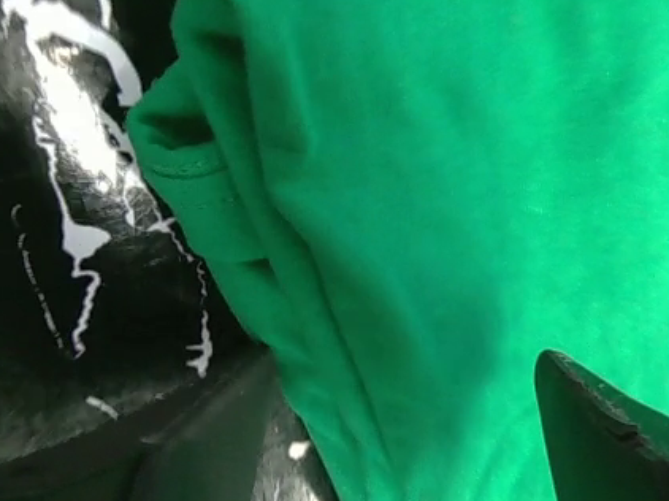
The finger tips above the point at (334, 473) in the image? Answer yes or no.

yes

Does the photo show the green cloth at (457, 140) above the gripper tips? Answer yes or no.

yes

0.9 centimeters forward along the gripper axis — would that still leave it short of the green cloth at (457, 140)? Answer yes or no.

yes

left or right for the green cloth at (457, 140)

right

